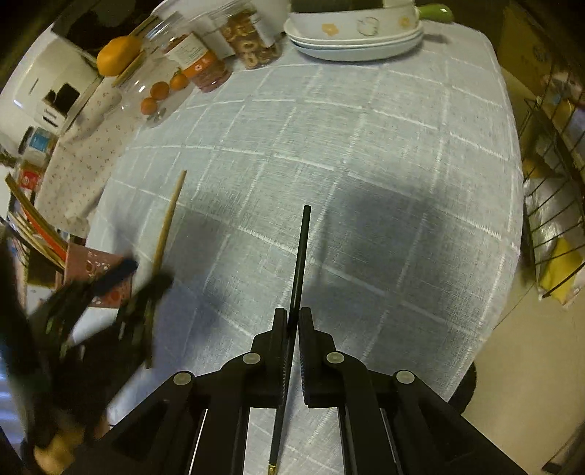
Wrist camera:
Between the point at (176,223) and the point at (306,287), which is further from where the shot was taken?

point at (176,223)

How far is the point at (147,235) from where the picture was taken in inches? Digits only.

9.2

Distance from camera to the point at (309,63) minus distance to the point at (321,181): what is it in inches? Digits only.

1.2

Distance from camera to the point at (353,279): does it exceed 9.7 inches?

no

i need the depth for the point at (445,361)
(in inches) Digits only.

4.5

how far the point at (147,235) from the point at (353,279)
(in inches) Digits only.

9.4

